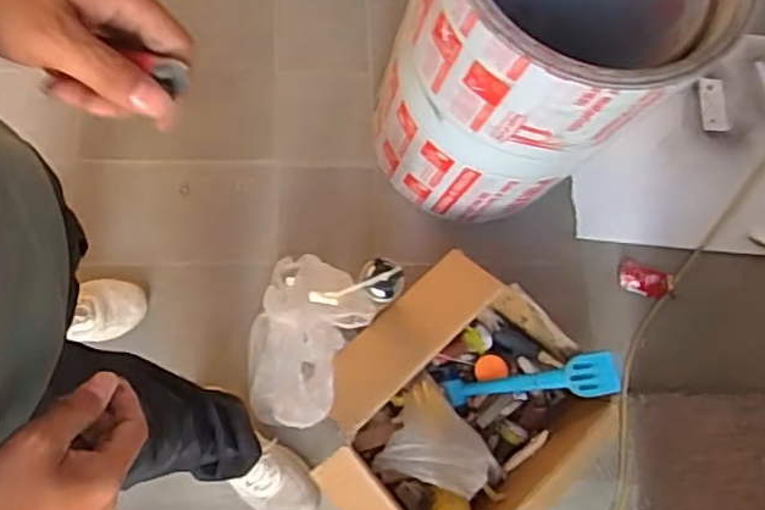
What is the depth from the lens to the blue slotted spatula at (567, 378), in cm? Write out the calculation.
Edge pixels: (442, 389), (621, 373)
True size across the view ≈ 30.3 cm
Size in pixels = √((621 - 442)² + (389 - 373)²) = 180 px
Focal length ≈ 710 px
Distance = focal length · true size / size in pixels = 710 · 30.3 / 180 = 119.5 cm
